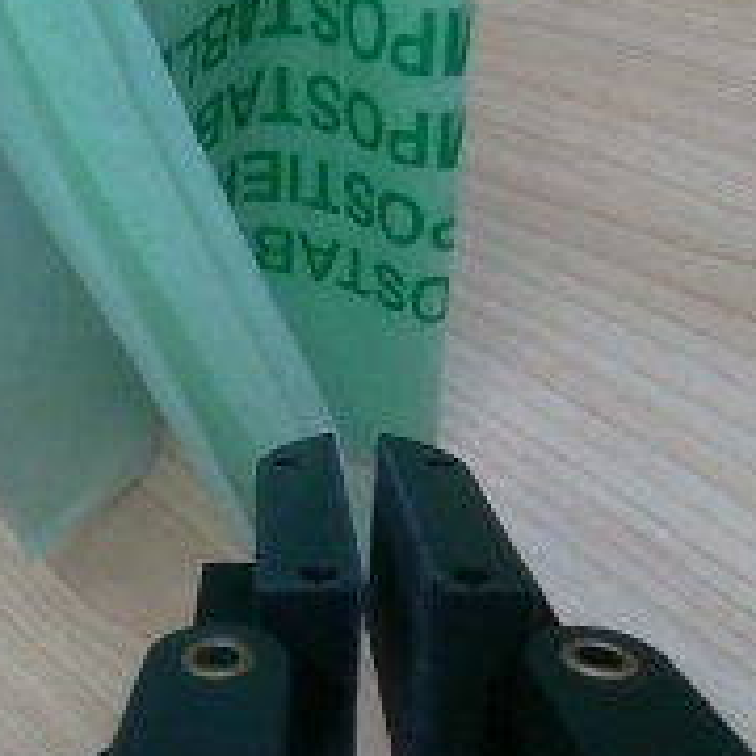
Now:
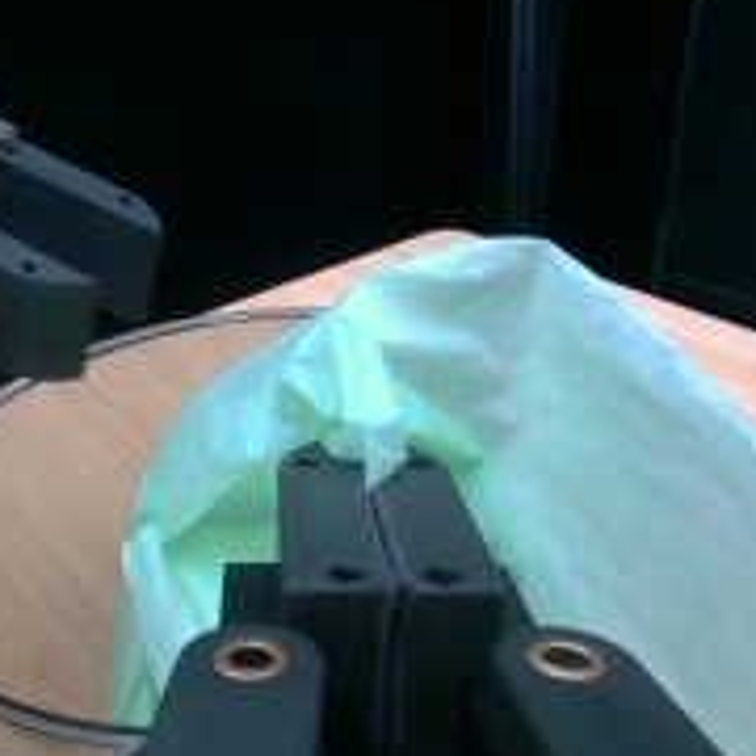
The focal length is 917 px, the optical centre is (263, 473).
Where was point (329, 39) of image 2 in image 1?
out of view
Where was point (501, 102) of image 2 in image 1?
out of view
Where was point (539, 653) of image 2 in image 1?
on the gripper
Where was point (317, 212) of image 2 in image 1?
out of view
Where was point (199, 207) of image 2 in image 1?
out of view
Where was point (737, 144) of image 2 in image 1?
out of view
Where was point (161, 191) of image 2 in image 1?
out of view
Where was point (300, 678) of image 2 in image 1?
on the gripper
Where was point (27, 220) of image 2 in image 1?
out of view
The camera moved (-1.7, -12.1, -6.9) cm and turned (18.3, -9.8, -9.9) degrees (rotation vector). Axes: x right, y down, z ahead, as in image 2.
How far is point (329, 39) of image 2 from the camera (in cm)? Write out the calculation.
Match in image 1: out of view, so can't triangulate
Depth ~ 143.3 cm
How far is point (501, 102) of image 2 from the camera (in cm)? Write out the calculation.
Match in image 1: out of view, so can't triangulate
Depth ~ 153.7 cm
